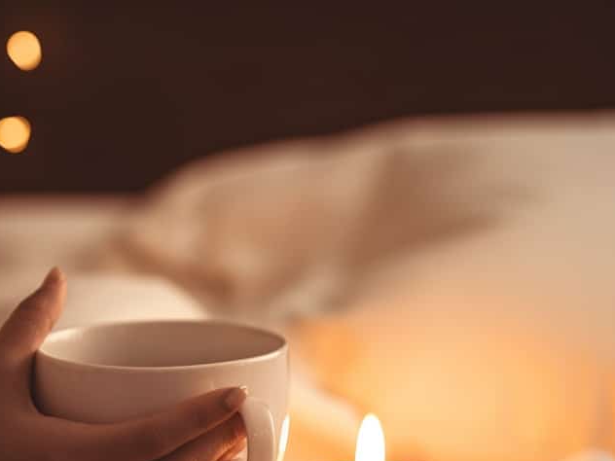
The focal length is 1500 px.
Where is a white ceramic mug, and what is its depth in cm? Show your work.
Pixel: (170, 379)
Edges: (53, 333), (282, 452)
Span in pixels = sqrt((282 - 53)^2 + (452 - 333)^2) = 258 px
Real span: about 10.1 cm
Depth = focal length * real span / span in pixels = 1500 * 10.1 / 258 = 58.7 cm
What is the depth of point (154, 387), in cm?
57.0
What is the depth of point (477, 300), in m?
0.801
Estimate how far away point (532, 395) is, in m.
0.754
